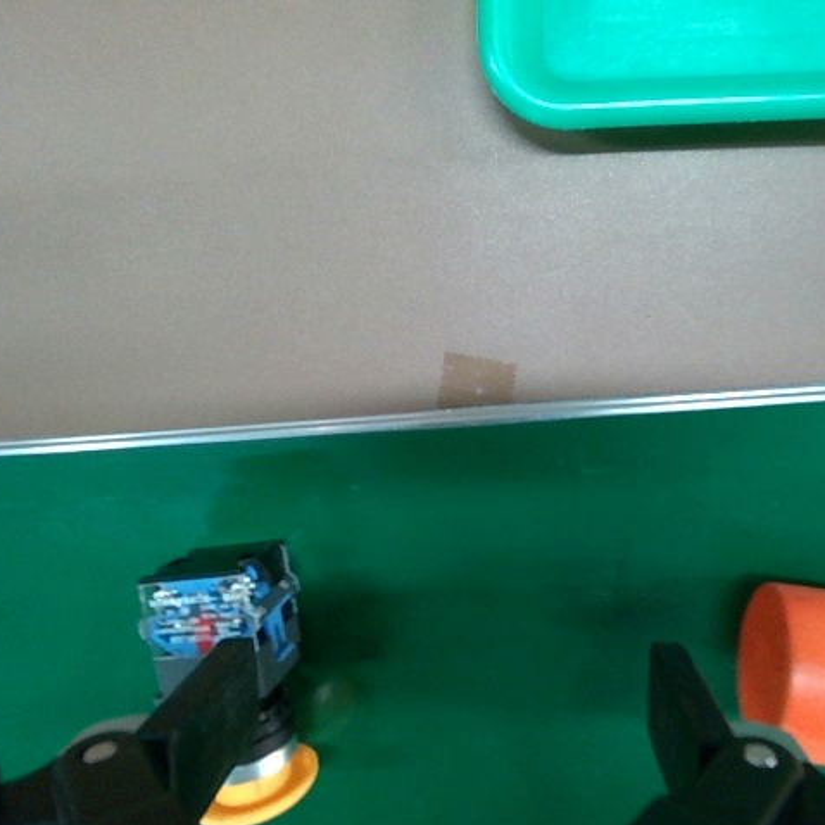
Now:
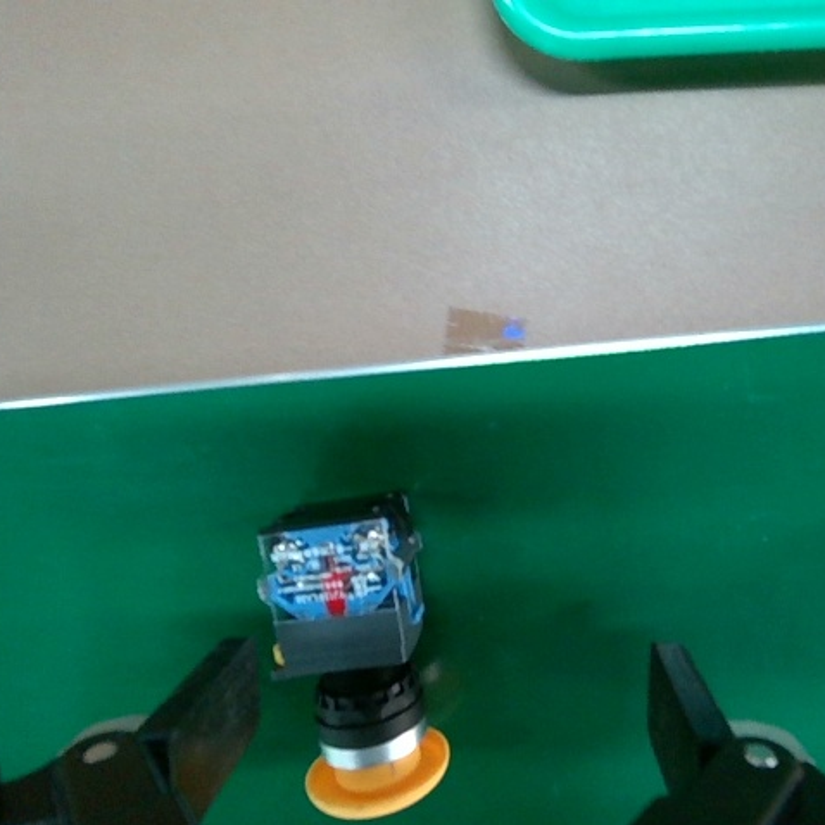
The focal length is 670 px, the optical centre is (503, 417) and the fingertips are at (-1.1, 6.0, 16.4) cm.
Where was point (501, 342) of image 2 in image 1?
[493, 384]
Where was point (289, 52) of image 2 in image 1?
[298, 113]
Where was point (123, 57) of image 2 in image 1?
[147, 115]
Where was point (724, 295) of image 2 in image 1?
[706, 345]
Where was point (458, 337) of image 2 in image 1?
[453, 379]
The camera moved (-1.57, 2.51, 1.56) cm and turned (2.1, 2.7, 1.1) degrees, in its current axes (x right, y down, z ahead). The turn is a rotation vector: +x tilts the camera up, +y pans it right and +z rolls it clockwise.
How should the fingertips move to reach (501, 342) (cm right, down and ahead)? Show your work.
In image 1: (493, 384)
Lens distortion: small
With the camera's turn undone = (493, 384) rotated by (-2.1, -2.7, -1.1) degrees = (461, 409)
Disparity in y = 409 − 342 = 67 px
Pixels from centre = 409 − 417 = -8 px
Depth = (focal length × move down − pixels from centre × move ahead) / disparity = (670 × 2.51 − (-8) × 1.56) / 67 = (1681.7 − (-12.48)) / 67 = 1694.18 / 67 = 25.3 cm
Right of the camera = (x − centre x) × depth / focal length = (501 − 503) × 25.3 / 670 = -0.1 cm
Down from the camera = (y − centre y) × depth / focal length = (342 − 417) × 25.3 / 670 = -2.8 cm
Offset = (right, down, depth) − fingertips = (-0.1, -2.8, 25.3) − (-1.1, 6.0, 16.4) = (1.0, -8.8, 8.9) cm
Between the fingers? no
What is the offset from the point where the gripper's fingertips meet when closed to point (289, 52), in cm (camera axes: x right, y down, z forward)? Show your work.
In image 1: (298, 113)
Lens distortion: small
With the camera's turn undone = (298, 113) rotated by (-2.1, -2.7, -1.1) degrees = (261, 142)
Disparity in y = 142 − 52 = 90 px
Pixels from centre = 142 − 417 = -275 px
Depth = (focal length × move down − pixels from centre × move ahead) / disparity = (670 × 2.51 − (-275) × 1.56) / 90 = (1681.7 − (-429)) / 90 = 2110.7 / 90 = 23.5 cm
Right of the camera ≈ -7.6 cm
Down from the camera ≈ -13.0 cm
Offset = (right, down, depth) − fingertips = (-7.6, -13.0, 23.5) − (-1.1, 6.0, 16.4) = (-6.5, -19.0, 7.1) cm
Between the fingers? no
